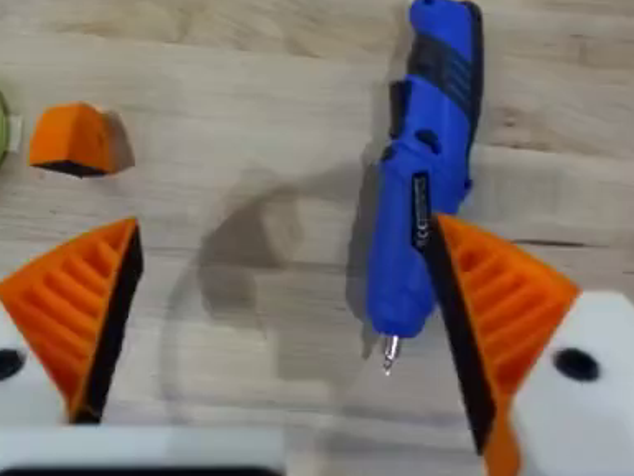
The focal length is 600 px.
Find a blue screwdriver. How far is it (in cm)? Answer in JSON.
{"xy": [437, 98], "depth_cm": 35.2}
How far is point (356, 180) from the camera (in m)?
0.388
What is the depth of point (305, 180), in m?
0.388
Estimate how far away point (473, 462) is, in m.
0.384
